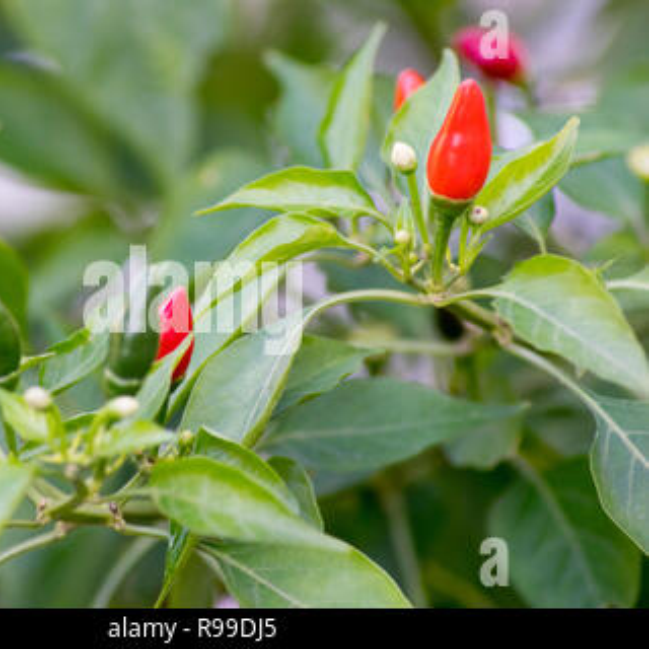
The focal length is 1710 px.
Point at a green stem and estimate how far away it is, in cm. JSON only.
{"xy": [418, 207], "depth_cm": 33.9}
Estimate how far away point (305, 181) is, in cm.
33.8
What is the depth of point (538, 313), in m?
0.32
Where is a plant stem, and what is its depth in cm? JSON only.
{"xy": [441, 246], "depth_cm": 33.4}
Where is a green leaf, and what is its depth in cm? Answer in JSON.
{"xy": [374, 424], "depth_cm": 38.2}
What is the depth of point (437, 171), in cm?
32.3
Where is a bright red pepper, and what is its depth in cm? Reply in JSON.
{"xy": [461, 147], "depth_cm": 32.1}
